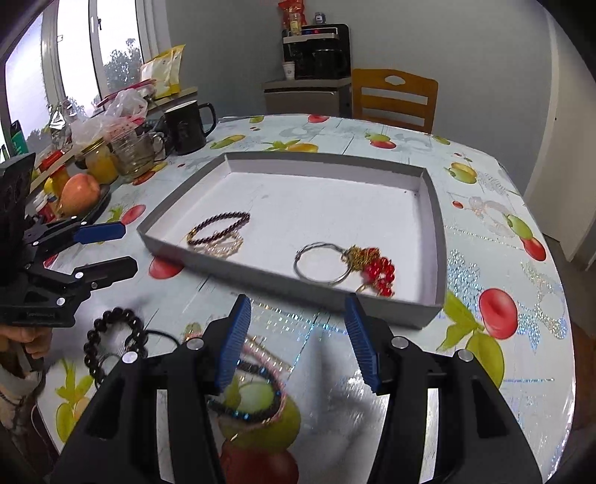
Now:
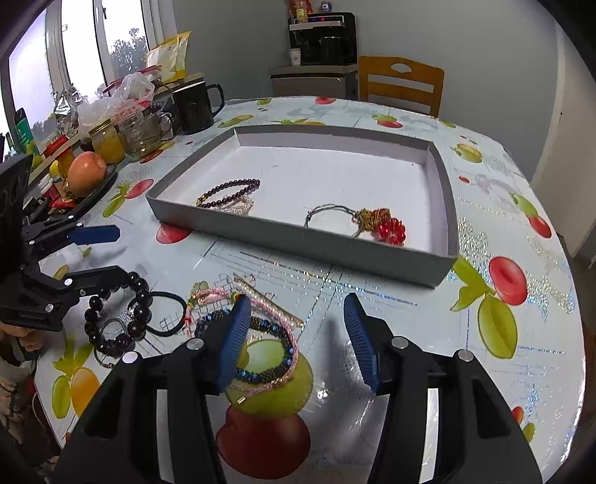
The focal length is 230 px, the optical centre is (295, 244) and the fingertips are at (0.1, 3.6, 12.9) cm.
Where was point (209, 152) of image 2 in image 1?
[199, 180]
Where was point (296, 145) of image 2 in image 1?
[287, 172]
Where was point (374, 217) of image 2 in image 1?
[364, 257]
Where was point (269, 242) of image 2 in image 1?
[259, 283]
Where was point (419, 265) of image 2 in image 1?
[406, 310]
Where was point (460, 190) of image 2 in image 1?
[453, 217]
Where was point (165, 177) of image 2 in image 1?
[155, 210]
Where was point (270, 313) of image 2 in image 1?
[260, 358]
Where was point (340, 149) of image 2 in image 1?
[332, 176]
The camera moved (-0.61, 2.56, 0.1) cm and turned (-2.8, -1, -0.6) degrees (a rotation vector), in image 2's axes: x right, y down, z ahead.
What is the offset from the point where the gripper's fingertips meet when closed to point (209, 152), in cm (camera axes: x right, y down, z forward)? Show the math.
Same point in image 1: (199, 180)
Lens distortion: too large to triangulate
Depth ≈ 29.5 cm
Right of the camera ≈ -12.3 cm
Down from the camera ≈ -13.3 cm
Offset = (right, down, depth) - fingertips = (-12.3, -13.3, 29.5) - (0.1, 3.6, 12.9) = (-12.4, -16.9, 16.6) cm
Between the fingers? no
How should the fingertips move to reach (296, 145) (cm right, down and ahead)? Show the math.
Same point in image 1: (287, 172)
Lens distortion: too large to triangulate
Depth ≈ 30.9 cm
Right of the camera ≈ 0.2 cm
Down from the camera ≈ -14.2 cm
Offset = (right, down, depth) - fingertips = (0.2, -14.2, 30.9) - (0.1, 3.6, 12.9) = (0.1, -17.8, 18.0) cm
Between the fingers? no
